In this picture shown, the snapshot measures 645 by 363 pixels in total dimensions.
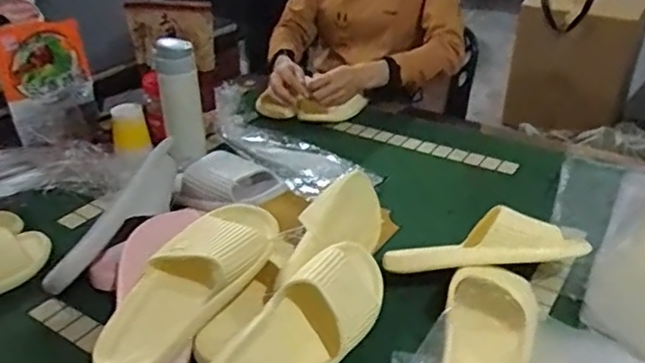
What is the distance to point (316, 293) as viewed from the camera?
24.81 inches

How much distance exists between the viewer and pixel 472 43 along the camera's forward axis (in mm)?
1344

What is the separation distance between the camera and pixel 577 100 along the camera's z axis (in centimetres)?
236.1

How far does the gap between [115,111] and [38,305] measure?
405 mm

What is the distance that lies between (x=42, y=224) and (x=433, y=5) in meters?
0.875

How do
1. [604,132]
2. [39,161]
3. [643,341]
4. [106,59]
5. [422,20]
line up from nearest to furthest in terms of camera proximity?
[643,341]
[39,161]
[106,59]
[422,20]
[604,132]

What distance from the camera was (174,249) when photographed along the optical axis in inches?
26.62

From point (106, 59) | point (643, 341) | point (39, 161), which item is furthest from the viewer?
point (106, 59)

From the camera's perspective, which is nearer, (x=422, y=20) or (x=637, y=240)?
(x=637, y=240)

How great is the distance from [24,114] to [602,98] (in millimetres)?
2087

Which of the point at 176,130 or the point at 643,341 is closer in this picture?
the point at 643,341

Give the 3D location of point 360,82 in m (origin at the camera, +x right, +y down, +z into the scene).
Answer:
(0.074, -0.192, 1.180)

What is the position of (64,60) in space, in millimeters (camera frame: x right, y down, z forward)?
(-432, -201, 1006)

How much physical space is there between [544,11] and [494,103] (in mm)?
448

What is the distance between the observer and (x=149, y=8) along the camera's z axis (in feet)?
3.489

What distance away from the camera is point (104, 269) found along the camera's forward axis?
0.750 m

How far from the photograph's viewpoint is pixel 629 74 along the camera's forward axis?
2.311 metres

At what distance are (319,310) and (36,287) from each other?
1.251ft

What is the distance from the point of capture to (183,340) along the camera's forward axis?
0.620 meters

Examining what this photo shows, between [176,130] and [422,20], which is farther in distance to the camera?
[422,20]

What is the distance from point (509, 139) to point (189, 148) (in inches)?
23.12

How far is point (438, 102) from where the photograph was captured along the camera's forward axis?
136.3 cm

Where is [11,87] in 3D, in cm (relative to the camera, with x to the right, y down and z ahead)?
(-49.9, -15.1, 96.4)
